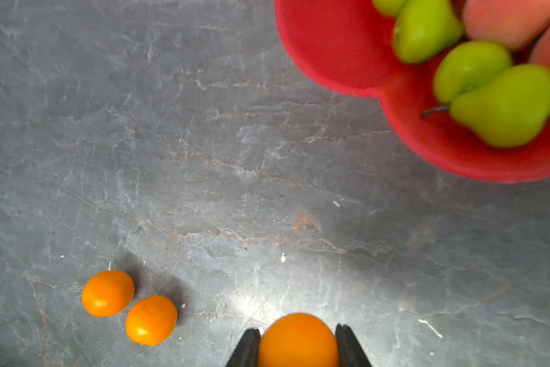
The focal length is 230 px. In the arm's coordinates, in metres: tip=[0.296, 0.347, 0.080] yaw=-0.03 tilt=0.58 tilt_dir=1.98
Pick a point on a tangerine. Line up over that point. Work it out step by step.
Tangerine: at (298, 362)
Spot straight below the gripper: (298, 339)
Offset right in the picture ≈ 0.005 m
Offset up in the picture ≈ 0.002 m
Picture right, in the arm's axes = (cos(yaw), sin(yaw)) = (cos(-0.03), sin(-0.03)) = (1.000, -0.030)
Picture up, in the arm's axes = (-sin(yaw), cos(yaw)) = (0.030, 1.000)
Move = offset right × picture right + offset up × picture up = 0.005 × (1.000, -0.030) + 0.002 × (0.030, 1.000) = (0.005, 0.002) m
Target = tip + move = (0.296, 0.347) + (0.005, 0.002) = (0.301, 0.349) m
Distance to move = √(0.005² + 0.002²) = 0.005 m
Already lined up (within 0.02 m)? 0.005 < 0.02, so yes
